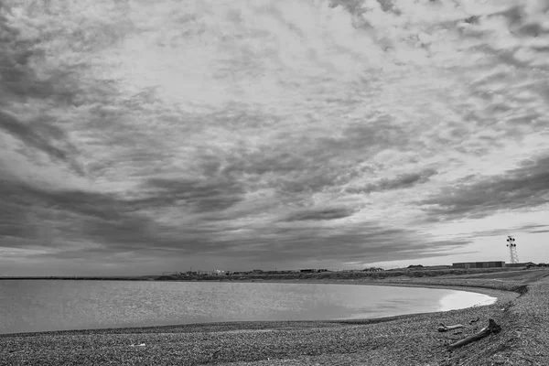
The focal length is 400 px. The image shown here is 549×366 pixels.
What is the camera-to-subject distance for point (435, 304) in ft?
202

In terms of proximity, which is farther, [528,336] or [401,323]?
[401,323]

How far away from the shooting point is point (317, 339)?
2741cm

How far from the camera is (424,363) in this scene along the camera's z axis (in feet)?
58.1

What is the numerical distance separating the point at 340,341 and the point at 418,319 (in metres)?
13.6

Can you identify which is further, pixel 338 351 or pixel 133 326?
pixel 133 326

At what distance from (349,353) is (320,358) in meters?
2.03

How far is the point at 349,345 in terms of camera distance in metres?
24.3

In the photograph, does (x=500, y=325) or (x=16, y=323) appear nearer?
(x=500, y=325)

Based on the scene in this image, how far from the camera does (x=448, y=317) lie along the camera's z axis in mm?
34594

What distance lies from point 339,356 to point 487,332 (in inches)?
298

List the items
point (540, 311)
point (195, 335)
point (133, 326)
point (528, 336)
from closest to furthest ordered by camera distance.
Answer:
1. point (528, 336)
2. point (540, 311)
3. point (195, 335)
4. point (133, 326)

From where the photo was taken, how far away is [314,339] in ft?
88.5

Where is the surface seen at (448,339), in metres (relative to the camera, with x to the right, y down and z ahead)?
(9.47, 8.53, 21.89)

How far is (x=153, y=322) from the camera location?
164 ft

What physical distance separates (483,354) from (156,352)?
17.9 metres

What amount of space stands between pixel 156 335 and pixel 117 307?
45.6 meters

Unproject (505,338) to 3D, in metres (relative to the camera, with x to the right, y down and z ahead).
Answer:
(10.36, 6.96, 18.06)

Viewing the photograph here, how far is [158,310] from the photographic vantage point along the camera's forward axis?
2613 inches

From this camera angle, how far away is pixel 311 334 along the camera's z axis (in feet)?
99.0

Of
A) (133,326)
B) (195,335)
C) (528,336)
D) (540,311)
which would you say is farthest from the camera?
(133,326)

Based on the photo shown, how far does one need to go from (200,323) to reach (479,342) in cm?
3312

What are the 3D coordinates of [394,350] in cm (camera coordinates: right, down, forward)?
(633, 883, 2117)
